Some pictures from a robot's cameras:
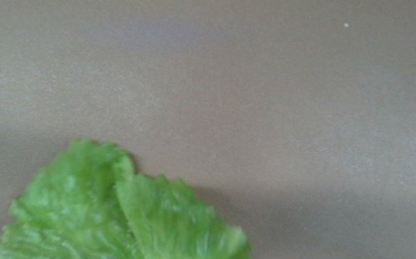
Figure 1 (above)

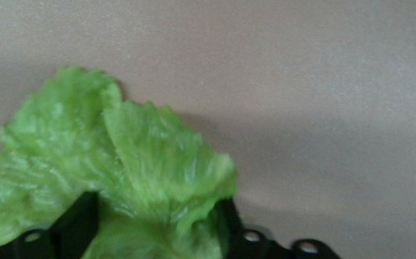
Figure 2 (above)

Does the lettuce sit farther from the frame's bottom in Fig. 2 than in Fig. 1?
yes

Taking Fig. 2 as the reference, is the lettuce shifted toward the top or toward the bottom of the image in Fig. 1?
toward the bottom

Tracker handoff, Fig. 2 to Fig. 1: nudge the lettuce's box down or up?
down

